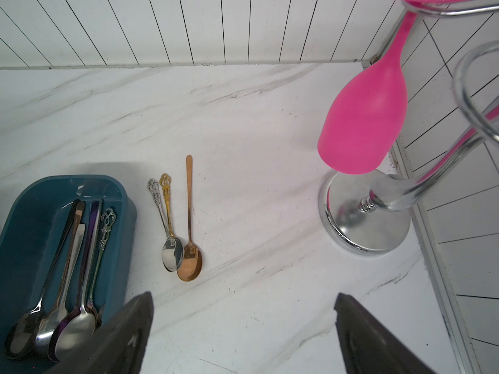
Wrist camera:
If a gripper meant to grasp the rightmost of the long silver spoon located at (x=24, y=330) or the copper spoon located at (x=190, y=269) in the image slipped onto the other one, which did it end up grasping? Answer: The long silver spoon
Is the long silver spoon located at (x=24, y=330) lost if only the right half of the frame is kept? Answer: Yes
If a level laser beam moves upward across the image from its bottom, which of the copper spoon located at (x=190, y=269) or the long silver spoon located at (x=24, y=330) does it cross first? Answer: The long silver spoon
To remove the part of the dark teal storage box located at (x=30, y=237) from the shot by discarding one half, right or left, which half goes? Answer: Left
